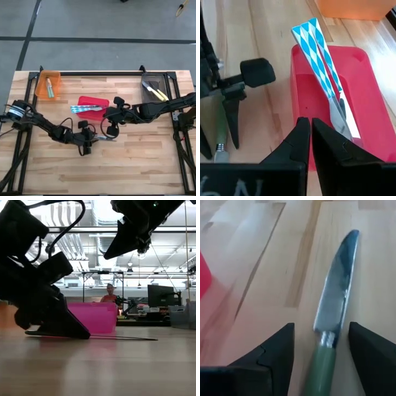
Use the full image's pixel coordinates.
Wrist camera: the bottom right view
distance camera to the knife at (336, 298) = 11.3cm.
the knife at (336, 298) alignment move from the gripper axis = Right 0.9cm, up 1.8cm.
